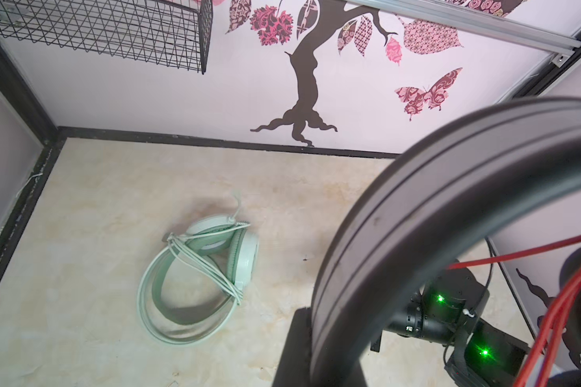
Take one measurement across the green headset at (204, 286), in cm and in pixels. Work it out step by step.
Actual span ≈ 18.2 cm
Edge pixels: (175, 235), (225, 322)
Span in the image = √((225 - 175)² + (322 - 235)²) = 100 px
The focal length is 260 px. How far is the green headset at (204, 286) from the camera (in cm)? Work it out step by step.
Depth = focal length · actual span / span in the image = 260 · 18.2 / 100 = 47.3 cm
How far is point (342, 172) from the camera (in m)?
0.774
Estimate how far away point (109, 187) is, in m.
0.570
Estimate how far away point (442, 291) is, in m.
0.341
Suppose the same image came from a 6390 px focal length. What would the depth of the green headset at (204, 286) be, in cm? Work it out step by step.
Depth = focal length · actual span / span in the image = 6390 · 18.2 / 100 = 1163.0 cm
